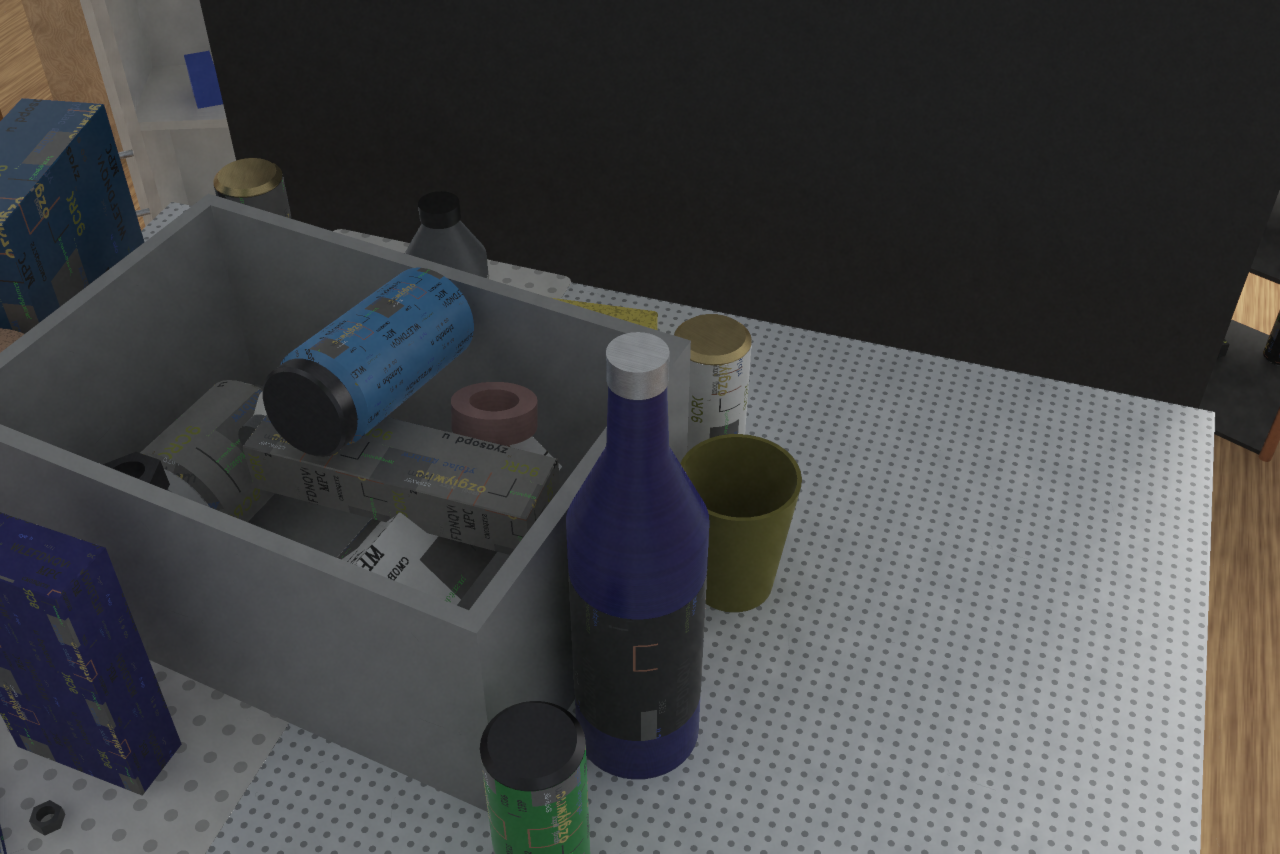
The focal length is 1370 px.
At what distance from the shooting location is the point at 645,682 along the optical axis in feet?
2.495

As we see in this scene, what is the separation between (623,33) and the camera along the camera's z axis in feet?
3.804

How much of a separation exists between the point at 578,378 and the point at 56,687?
1.202 feet

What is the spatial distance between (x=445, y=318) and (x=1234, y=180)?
63.3 cm

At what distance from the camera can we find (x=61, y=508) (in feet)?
2.661

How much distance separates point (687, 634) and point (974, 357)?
24.03 inches

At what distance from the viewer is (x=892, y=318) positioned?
126.2cm

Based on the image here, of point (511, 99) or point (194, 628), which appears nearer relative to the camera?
point (194, 628)

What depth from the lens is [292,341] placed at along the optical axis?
3.380 feet

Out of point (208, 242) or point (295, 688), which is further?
point (208, 242)

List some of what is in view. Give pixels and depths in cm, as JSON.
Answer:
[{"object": "box", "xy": [415, 480], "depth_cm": 82.0}, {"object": "cup", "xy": [742, 492], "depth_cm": 92.5}]

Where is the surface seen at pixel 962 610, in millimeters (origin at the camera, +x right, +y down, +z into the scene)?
(216, 123, 922)

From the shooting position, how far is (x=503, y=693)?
75.0cm

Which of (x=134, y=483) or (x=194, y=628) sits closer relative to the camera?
(x=134, y=483)

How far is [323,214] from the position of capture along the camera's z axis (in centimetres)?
140.4

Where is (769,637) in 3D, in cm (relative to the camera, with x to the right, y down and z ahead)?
(8.5, 13.9, 90.5)

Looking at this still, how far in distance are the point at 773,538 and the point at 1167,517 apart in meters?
0.317

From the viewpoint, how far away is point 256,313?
1.029 m
